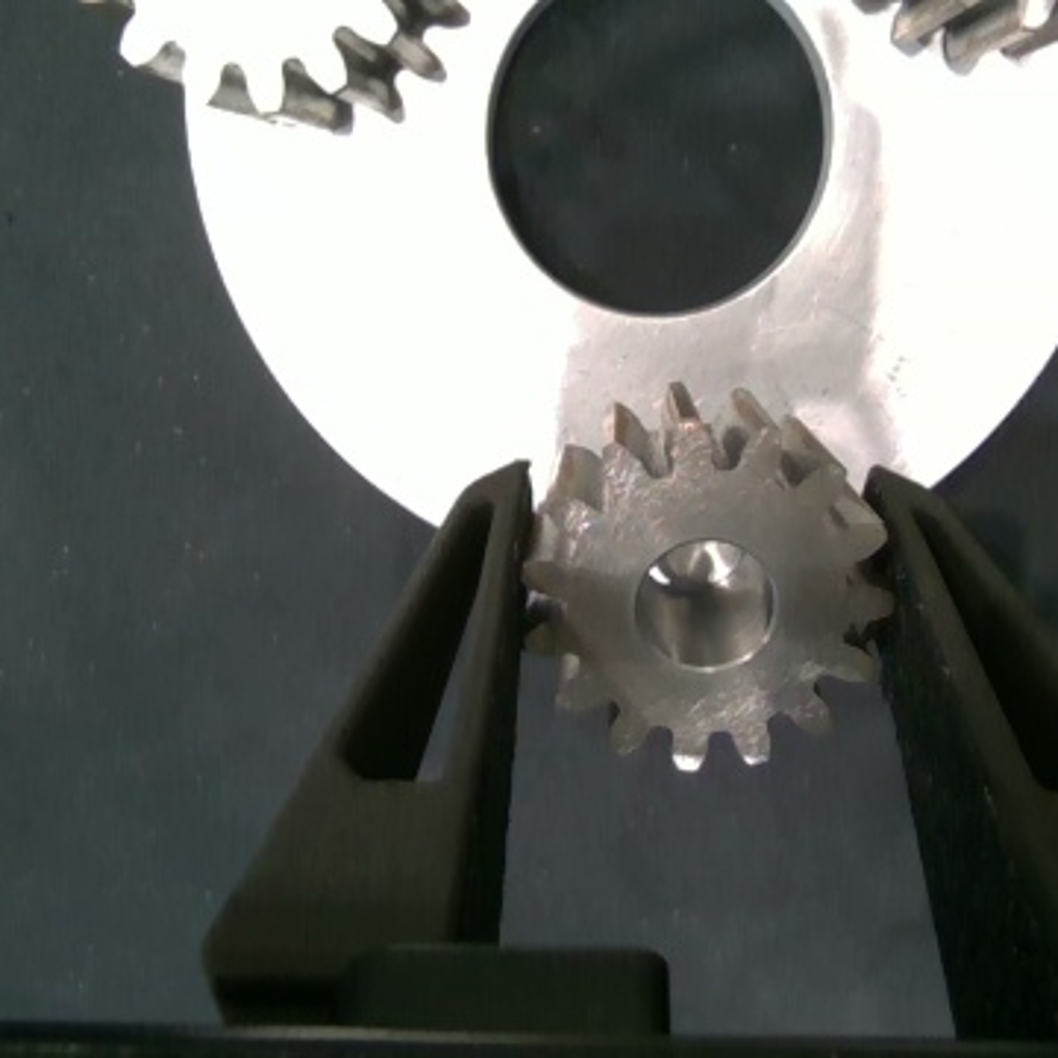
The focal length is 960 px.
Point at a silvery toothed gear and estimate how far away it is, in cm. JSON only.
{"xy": [709, 530], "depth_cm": 10.4}
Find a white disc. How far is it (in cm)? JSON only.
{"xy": [454, 368], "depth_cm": 14.9}
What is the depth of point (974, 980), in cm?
8.2
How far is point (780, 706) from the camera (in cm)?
11.1
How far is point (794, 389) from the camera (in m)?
0.151
